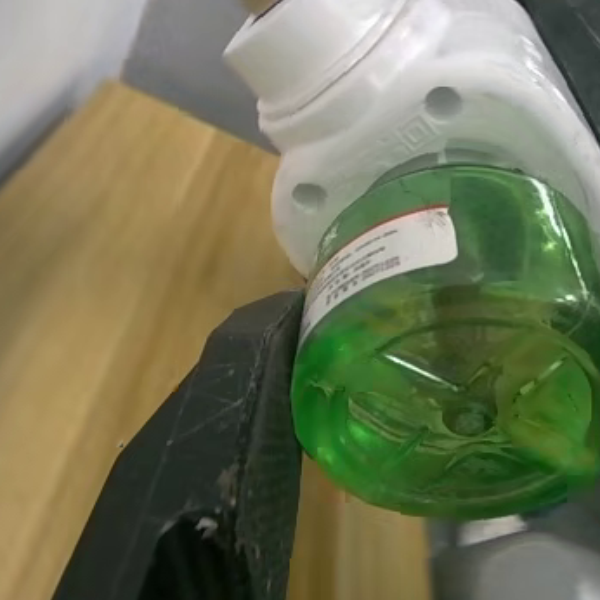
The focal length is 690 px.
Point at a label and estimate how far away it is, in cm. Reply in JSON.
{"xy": [418, 240], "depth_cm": 8.4}
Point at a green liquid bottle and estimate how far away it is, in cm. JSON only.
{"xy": [467, 375], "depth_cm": 8.0}
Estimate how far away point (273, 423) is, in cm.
7.3
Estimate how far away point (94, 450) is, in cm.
31.8
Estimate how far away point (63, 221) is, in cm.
41.4
